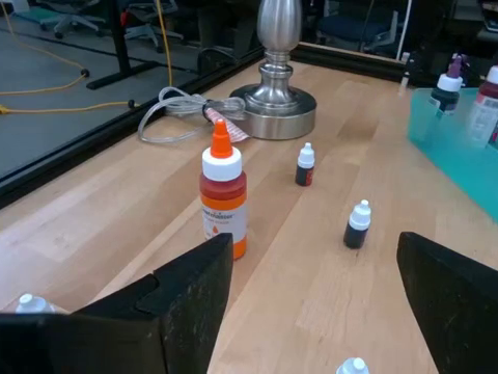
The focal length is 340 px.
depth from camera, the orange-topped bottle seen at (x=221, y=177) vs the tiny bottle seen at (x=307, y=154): closer
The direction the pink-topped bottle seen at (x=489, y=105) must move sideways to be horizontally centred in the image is left.
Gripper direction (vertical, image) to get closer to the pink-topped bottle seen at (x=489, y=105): up.
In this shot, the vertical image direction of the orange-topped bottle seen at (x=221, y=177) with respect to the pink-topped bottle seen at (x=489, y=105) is down.
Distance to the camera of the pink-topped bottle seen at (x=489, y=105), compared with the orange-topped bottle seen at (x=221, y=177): farther.
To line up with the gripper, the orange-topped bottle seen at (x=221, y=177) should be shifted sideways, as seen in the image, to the right.
